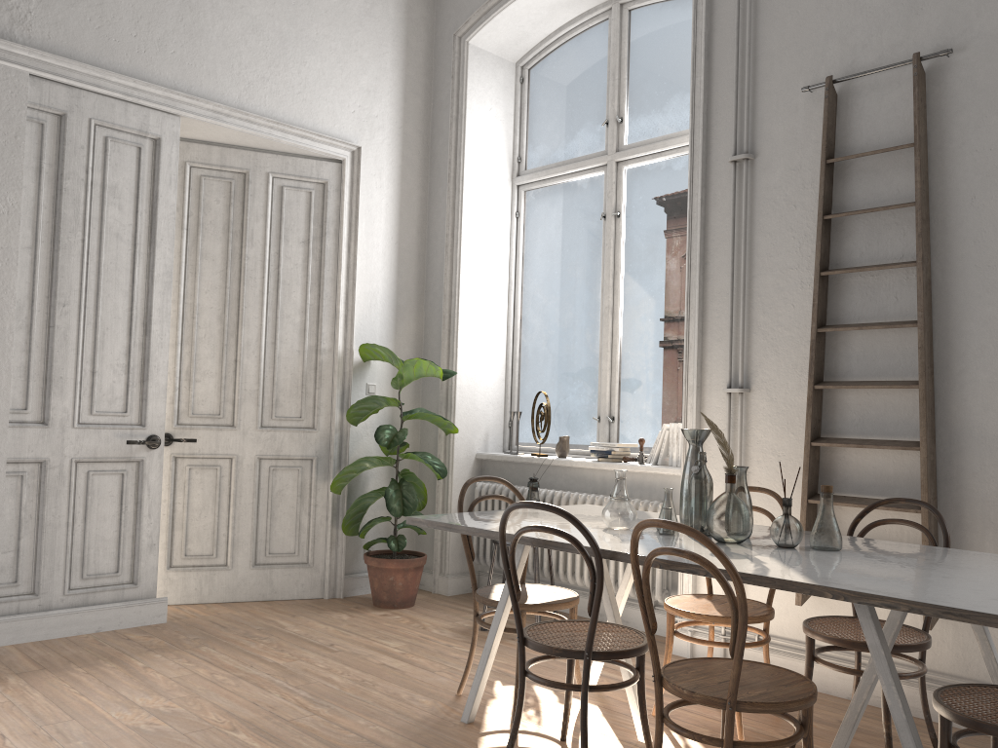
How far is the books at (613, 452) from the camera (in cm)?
524.2
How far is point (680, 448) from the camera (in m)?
4.862
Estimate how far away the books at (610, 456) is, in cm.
524.3
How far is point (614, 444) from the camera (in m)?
5.224
